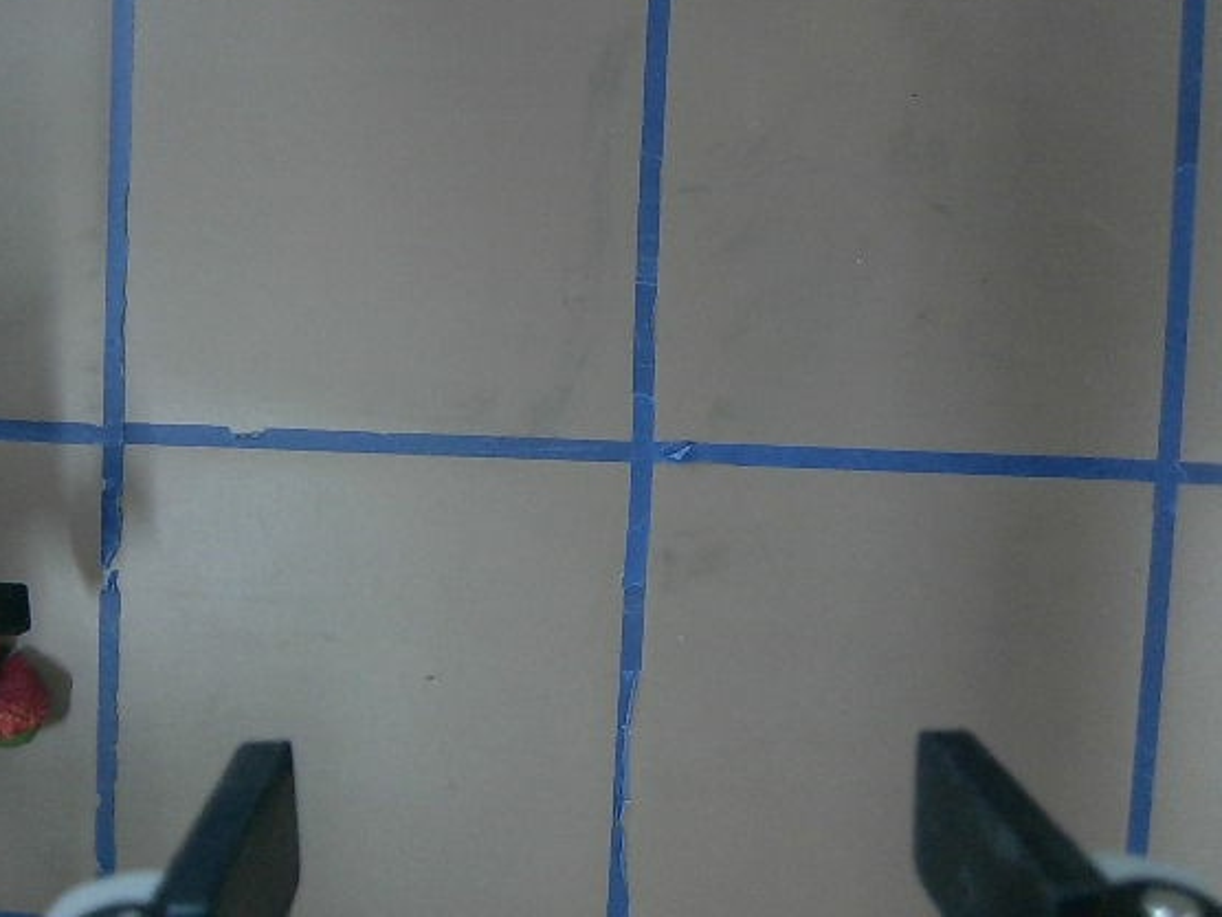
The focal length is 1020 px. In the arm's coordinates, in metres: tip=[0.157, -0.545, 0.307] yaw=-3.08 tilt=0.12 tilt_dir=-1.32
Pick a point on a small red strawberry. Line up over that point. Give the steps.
Small red strawberry: pixel (14, 702)
Going straight down, the gripper lands at: (572, 527)
Gap right in the picture ≈ -0.257 m
Gap up in the picture ≈ -0.074 m
Picture right, in the arm's axes = (cos(yaw), sin(yaw)) = (cos(-3.08), sin(-3.08)) = (-0.998, -0.062)
Picture up, in the arm's axes = (-sin(yaw), cos(yaw)) = (0.062, -0.998)
Move = gap right * picture right + gap up * picture up = -0.257 * (-0.998, -0.062) + (-0.074) * (0.062, -0.998) = (0.252, 0.090) m
Target = tip + move = (0.157, -0.545) + (0.252, 0.090) = (0.409, -0.455) m
Distance to move = sqrt(0.252^2 + 0.090^2) = 0.268 m
Already lined up (within 0.02 m)? 0.268 >= 0.02, so no
